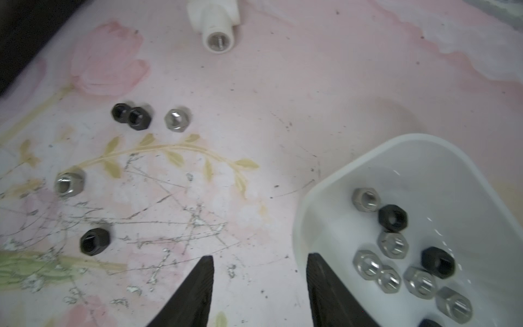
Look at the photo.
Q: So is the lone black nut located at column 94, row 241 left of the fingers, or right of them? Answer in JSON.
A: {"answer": "left"}
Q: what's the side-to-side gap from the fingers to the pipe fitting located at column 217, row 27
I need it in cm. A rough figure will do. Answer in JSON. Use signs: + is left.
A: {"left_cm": 5}
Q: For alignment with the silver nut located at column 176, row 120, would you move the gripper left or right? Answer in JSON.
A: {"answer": "left"}
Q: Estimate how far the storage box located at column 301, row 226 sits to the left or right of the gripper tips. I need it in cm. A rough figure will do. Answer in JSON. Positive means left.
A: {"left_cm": -5}
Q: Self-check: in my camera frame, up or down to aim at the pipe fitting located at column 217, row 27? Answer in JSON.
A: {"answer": "up"}
